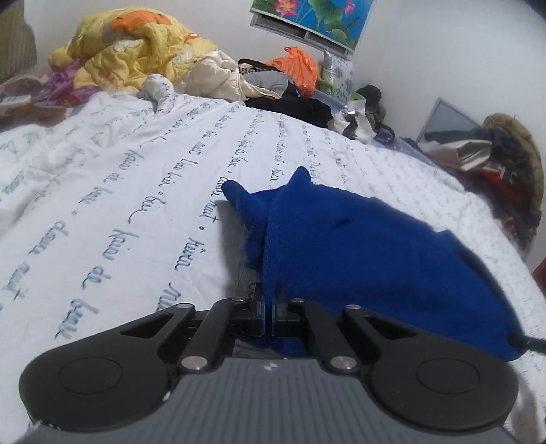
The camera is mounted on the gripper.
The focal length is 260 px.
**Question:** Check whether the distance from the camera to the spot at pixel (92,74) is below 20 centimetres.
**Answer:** no

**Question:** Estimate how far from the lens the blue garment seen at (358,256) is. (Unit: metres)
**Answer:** approx. 0.248 metres

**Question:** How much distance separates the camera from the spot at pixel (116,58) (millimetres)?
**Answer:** approx. 476 millimetres

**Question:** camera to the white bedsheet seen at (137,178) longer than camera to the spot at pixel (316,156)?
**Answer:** no

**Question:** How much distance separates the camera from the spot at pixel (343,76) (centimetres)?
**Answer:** approx. 207.7 centimetres

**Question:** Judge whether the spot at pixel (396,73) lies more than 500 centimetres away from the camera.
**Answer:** no

